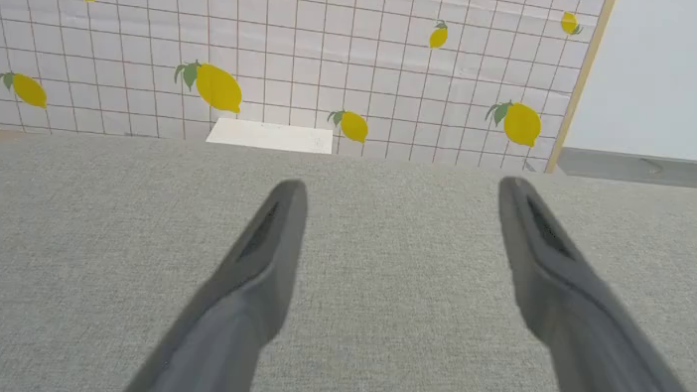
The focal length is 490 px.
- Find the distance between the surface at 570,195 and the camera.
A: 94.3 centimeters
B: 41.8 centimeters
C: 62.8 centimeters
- B
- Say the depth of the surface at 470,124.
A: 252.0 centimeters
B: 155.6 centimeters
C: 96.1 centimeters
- C
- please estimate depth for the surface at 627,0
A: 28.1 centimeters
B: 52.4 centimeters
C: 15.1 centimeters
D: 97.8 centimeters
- D
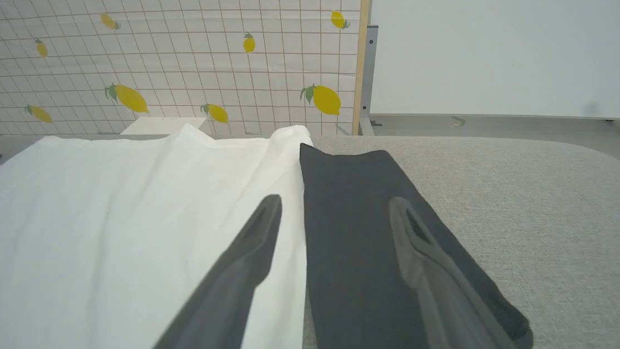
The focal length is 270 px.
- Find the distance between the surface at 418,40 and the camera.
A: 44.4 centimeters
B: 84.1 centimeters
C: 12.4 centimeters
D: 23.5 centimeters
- B
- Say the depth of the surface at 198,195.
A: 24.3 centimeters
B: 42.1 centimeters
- A
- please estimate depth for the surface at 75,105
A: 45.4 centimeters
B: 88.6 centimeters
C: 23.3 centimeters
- B
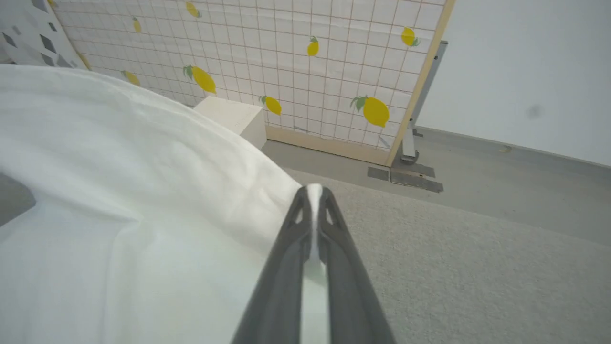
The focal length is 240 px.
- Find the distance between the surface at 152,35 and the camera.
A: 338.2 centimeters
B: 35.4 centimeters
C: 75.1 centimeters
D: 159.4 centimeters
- C
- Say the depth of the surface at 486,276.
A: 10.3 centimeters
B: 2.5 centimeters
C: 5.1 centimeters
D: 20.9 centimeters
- D
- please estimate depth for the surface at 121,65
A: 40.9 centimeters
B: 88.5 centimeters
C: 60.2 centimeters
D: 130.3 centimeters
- B
